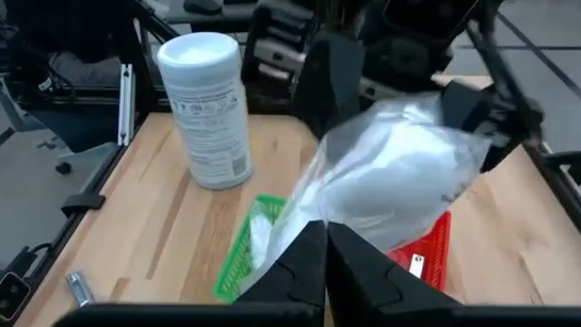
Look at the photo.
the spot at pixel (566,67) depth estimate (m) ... 2.757
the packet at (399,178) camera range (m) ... 0.136
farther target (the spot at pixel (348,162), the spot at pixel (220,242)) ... spot at pixel (220,242)
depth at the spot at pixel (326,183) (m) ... 0.138
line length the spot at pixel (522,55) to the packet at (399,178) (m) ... 3.508
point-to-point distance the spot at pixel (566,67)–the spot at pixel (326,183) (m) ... 3.507
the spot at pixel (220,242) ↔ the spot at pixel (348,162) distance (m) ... 0.381
